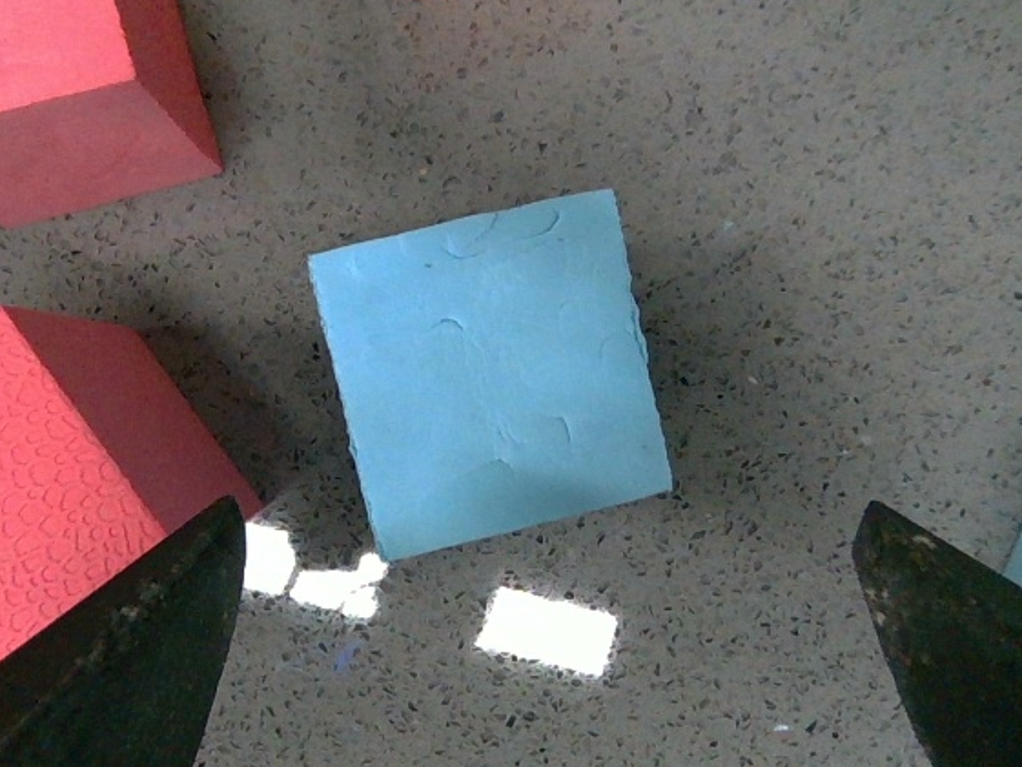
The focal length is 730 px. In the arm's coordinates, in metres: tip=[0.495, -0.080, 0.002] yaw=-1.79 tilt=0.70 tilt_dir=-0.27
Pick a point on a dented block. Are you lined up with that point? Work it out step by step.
Dented block: at (50, 101)
Where the gripper would land if it went straight down: (519, 525)
Offset right in the picture: about -0.088 m
Offset up in the picture: about 0.074 m
Picture right, in the arm's axes = (cos(yaw), sin(yaw)) = (cos(-1.79), sin(-1.79)) = (-0.217, -0.976)
Picture up, in the arm's axes = (-sin(yaw), cos(yaw)) = (0.976, -0.217)
Move = offset right * picture right + offset up * picture up = -0.088 * (-0.217, -0.976) + 0.074 * (0.976, -0.217) = (0.091, 0.070) m
Goal = tip + move = (0.495, -0.080) + (0.091, 0.070) = (0.586, -0.010) m
Distance to move = sqrt(0.091^2 + 0.070^2) = 0.115 m
Lined up (within 0.02 m)? 0.115 >= 0.02, so no
